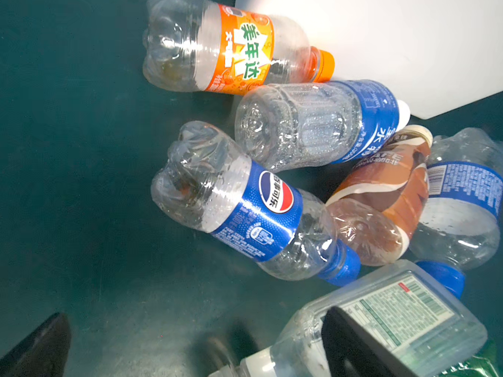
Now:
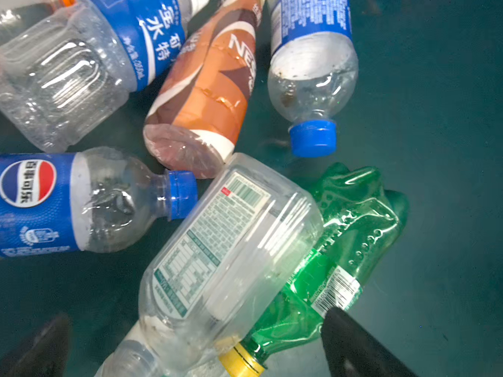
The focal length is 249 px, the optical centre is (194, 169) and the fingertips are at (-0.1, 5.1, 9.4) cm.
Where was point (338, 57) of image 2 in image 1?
[487, 231]
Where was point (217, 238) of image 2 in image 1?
[397, 322]
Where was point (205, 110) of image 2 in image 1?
[404, 216]
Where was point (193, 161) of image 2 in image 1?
[359, 244]
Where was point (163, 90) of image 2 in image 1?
[364, 180]
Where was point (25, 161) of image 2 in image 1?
[272, 174]
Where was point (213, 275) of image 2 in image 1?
[394, 350]
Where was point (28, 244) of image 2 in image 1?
[246, 235]
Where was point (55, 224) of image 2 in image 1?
[278, 235]
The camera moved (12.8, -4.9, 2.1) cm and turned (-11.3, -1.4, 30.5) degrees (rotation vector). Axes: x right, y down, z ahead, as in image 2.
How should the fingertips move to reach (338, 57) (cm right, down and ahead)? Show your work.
Match in image 1: (487, 231)
Lens distortion: small
With the camera's turn undone = (487, 231) rotated by (11.3, 1.4, -30.5) degrees = (489, 17)
Shift in x = 489 - 338 = 151 px
Pixels from centre = 489 - 194 = 295 px
Depth = (focal length × move right - pixels from centre × move ahead) / shift = (249 × 12.8 - 295 × 2.1) / 151 = (3187.2 - 619.5) / 151 = 2567.7 / 151 = 17.0 cm
Right of the camera ≈ 9.9 cm
Down from the camera ≈ -7.2 cm
From the fingertips = (right, down, depth) - fingertips = (9.9, -7.2, 17.0) - (-0.1, 5.1, 9.4) = (10.0, -12.3, 7.6) cm
Would closing now pinch that exact spot? no
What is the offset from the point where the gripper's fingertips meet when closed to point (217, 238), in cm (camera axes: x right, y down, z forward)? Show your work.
Match in image 1: (397, 322)
Lens distortion: small
With the camera's turn undone = (397, 322) rotated by (11.3, 1.4, -30.5) degrees = (432, 149)
Shift in x = 432 - 217 = 215 px
Pixels from centre = 432 - 194 = 238 px
Depth = (focal length × move right - pixels from centre × move ahead) / shift = (249 × 12.8 - 238 × 2.1) / 215 = (3187.2 - 499.8) / 215 = 2687.4 / 215 = 12.5 cm
Right of the camera ≈ 1.2 cm
Down from the camera ≈ 3.2 cm
From the fingertips = (right, down, depth) - fingertips = (1.2, 3.2, 12.5) - (-0.1, 5.1, 9.4) = (1.3, -1.9, 3.1) cm
Would closing now pinch that exact spot? no
